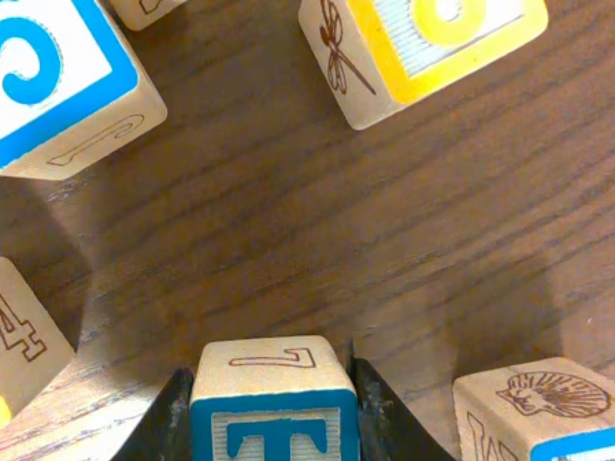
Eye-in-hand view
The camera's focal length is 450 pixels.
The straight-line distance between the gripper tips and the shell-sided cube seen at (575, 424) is 6.1 cm.
